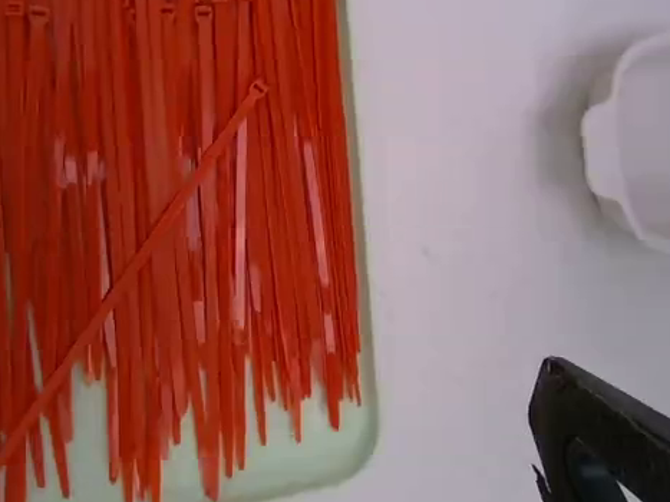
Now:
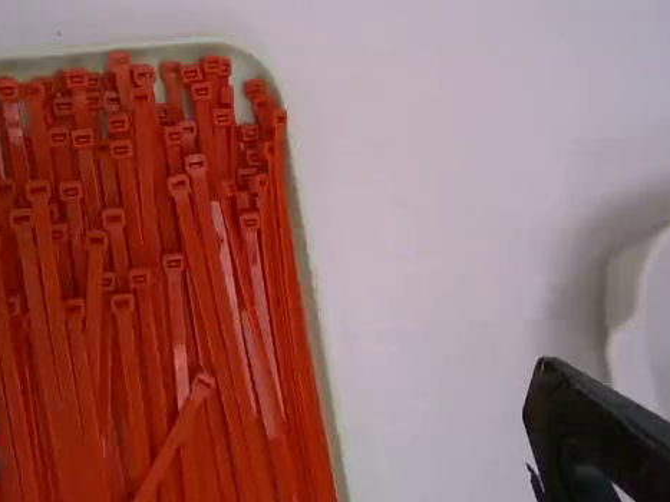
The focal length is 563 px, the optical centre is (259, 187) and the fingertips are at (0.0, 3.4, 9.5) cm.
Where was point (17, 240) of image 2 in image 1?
out of view
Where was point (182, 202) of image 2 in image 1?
out of view
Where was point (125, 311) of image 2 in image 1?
[205, 20]
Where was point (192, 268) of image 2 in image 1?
[258, 0]
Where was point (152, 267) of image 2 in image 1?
out of view
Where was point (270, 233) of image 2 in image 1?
out of view
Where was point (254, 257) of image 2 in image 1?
[305, 2]
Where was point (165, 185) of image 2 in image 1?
out of view
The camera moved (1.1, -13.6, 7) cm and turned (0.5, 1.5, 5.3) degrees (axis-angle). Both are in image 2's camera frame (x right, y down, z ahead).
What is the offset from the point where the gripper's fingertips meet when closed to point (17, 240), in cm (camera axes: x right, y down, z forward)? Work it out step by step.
In image 1: out of view, so can't triangulate
Depth by eye ~ 22.2 cm
Right of the camera = (x - centre x) * depth / focal length = (17 - 259) * 22.2 / 563 = -9.5 cm
Down from the camera = (y - centre y) * depth / focal length = (240 - 187) * 22.2 / 563 = 2.1 cm
Offset = (right, down, depth) - fingertips = (-9.5, 2.1, 22.2) - (0.0, 3.4, 9.5) = (-9.5, -1.3, 12.7) cm
Would the fingertips close on that exact spot? no
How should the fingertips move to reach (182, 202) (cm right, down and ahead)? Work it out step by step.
In image 1: out of view, so can't triangulate
Depth by eye ~ 23.9 cm
Right of the camera = (x - centre x) * depth / focal length = (182 - 259) * 23.9 / 563 = -3.3 cm
Down from the camera = (y - centre y) * depth / focal length = (202 - 187) * 23.9 / 563 = 0.6 cm
Offset = (right, down, depth) - fingertips = (-3.3, 0.6, 23.9) - (0.0, 3.4, 9.5) = (-3.3, -2.8, 14.4) cm
Would the fingertips close on that exact spot? no
